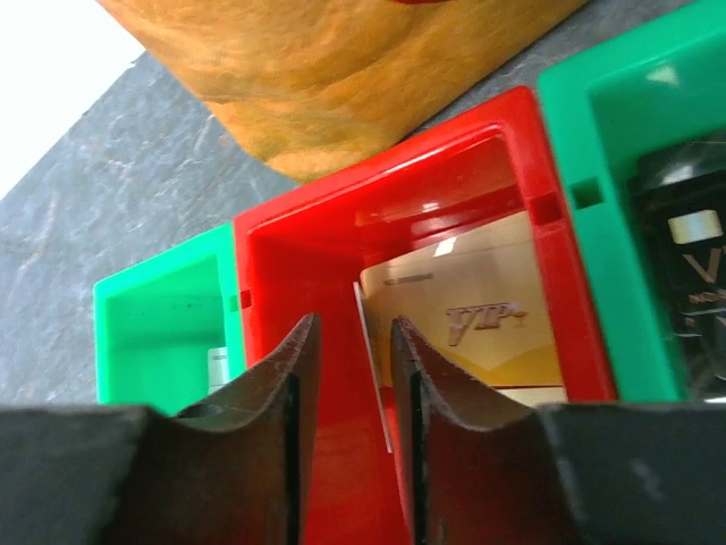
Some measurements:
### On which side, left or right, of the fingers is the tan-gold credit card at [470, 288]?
Right.

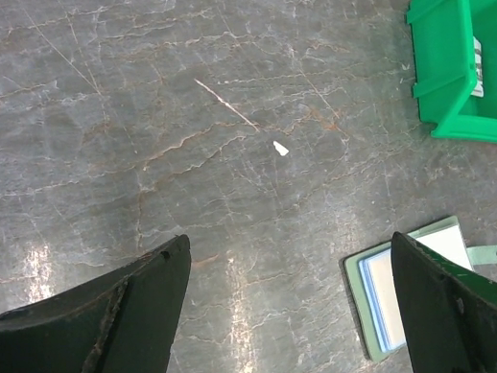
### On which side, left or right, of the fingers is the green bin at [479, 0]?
Right.

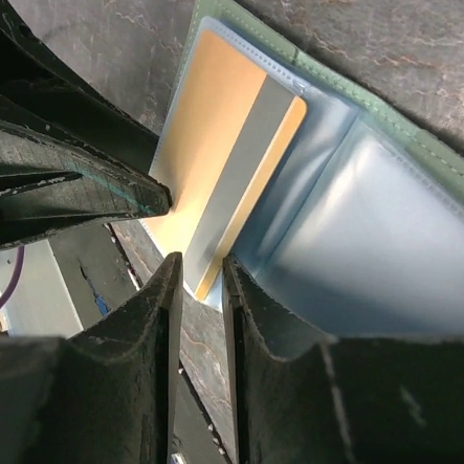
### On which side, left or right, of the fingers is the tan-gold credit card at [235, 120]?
Right.

